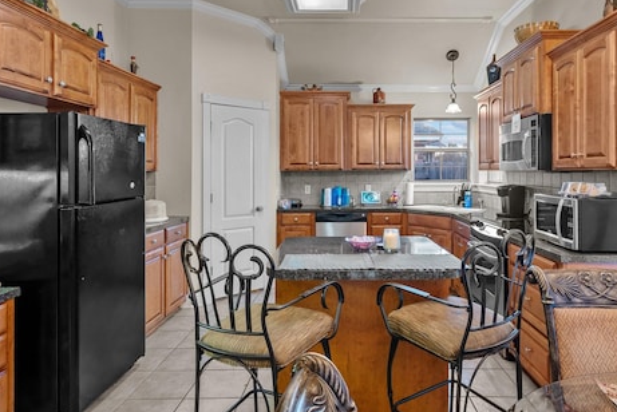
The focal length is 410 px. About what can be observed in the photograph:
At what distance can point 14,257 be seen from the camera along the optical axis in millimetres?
2274

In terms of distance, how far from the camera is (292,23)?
15.6ft

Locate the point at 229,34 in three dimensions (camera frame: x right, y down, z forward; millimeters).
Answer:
(-839, -1873, 4473)

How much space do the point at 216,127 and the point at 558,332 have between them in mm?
3742

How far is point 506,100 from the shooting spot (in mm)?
3543

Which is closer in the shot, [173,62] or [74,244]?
[74,244]

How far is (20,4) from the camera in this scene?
2.36 meters

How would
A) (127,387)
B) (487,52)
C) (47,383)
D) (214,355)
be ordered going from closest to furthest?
(214,355) → (47,383) → (127,387) → (487,52)

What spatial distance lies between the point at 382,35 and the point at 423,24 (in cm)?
52

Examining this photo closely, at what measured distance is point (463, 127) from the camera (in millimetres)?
5878

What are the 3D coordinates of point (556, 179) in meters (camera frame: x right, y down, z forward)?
(2.10, -0.22, 3.28)

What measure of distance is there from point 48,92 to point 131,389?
6.37 ft

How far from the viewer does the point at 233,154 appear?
15.0 ft

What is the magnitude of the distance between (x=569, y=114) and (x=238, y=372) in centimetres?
290

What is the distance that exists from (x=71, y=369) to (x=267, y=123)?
313cm

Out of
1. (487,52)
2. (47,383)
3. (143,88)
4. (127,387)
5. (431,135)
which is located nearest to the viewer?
(47,383)

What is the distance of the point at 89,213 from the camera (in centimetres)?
242

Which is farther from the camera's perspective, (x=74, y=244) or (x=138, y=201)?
(x=138, y=201)

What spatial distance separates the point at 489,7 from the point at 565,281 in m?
3.56

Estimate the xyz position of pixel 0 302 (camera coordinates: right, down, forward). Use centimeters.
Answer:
(-145, 46, 215)

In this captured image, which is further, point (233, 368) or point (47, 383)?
point (233, 368)

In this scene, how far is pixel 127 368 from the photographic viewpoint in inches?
113

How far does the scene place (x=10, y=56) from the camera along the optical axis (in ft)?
7.72
